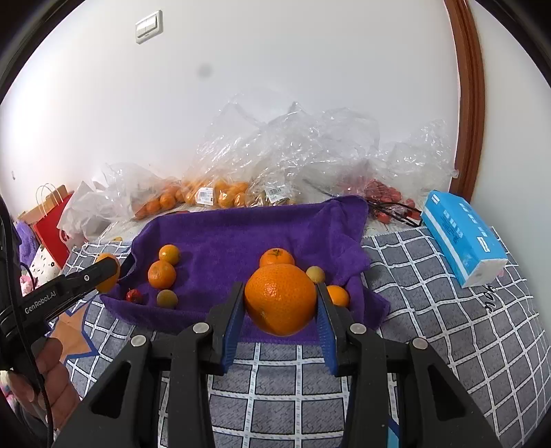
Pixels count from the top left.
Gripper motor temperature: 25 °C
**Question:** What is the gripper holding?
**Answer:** The gripper is holding a round orange fruit.

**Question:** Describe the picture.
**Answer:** A gripper works over a table with a grid-patterned cloth, where a purple container holds fruit and clear plastic bags sit behind it.

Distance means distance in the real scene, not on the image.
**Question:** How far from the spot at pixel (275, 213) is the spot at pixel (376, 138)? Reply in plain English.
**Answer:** They're about 201 millimetres apart.

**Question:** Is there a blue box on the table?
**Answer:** Yes, on the right.

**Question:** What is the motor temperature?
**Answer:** 25 °C

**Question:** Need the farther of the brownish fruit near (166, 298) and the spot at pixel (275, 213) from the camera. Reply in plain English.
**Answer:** The farther one is the spot at pixel (275, 213).

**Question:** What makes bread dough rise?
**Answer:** Yeast

